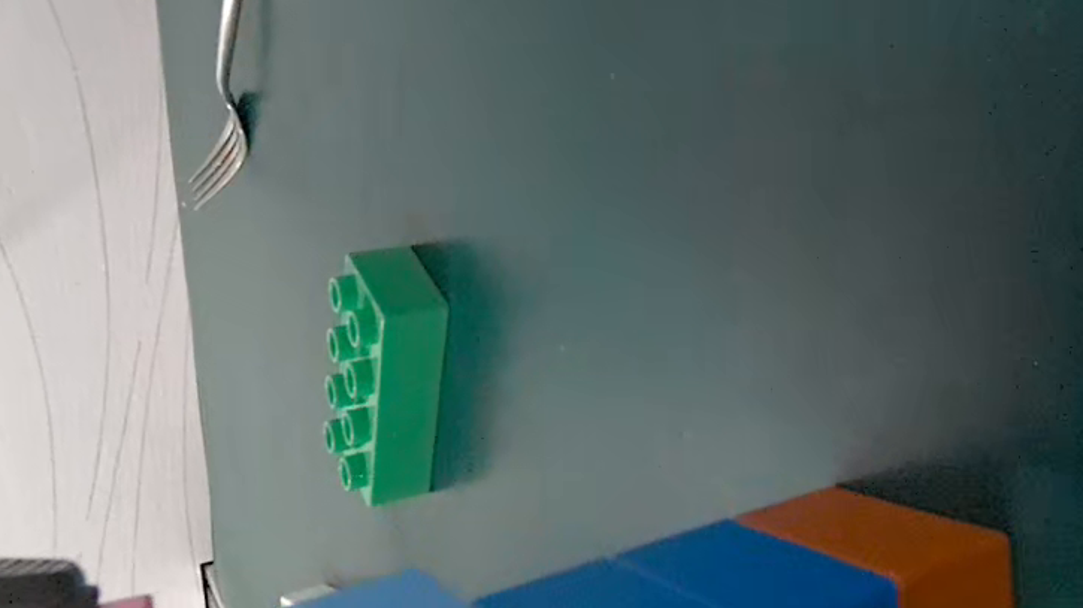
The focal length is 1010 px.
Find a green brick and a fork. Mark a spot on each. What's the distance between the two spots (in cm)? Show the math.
Green brick: at (384, 302), depth ≈ 27.2 cm
Fork: at (224, 165), depth ≈ 50.7 cm
Gap across the image ≈ 13.9 cm
Depth gap = 50.7 − 27.2 = 23.5 cm
Straight-line distance = √(gap across the image² + depth gap²) = √(13.9² + 23.5²) = 27.3 cm
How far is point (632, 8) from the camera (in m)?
0.18
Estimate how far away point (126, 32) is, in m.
0.72
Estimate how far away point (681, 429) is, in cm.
18.1
